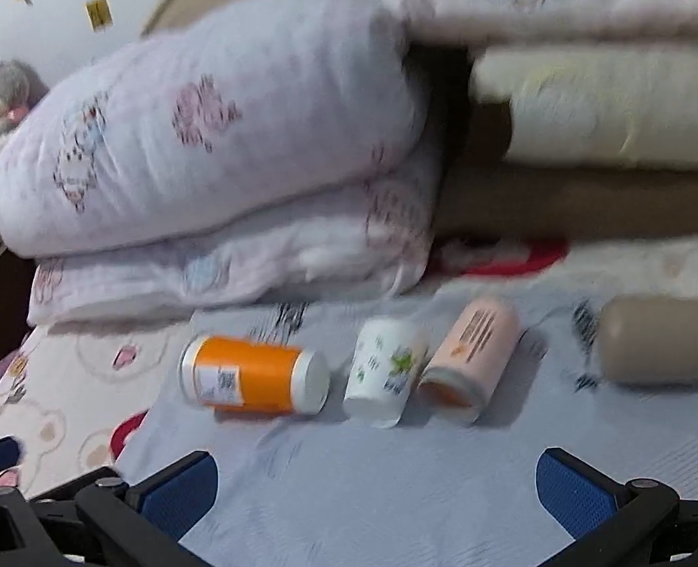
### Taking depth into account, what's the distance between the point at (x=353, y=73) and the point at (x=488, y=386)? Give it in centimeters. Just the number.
30.9

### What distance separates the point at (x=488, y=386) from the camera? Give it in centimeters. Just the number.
39.3

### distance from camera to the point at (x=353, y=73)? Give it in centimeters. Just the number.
44.2

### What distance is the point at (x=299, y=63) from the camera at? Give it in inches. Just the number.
17.5

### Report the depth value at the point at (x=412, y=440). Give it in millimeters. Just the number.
423

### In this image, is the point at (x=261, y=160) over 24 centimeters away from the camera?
Yes.

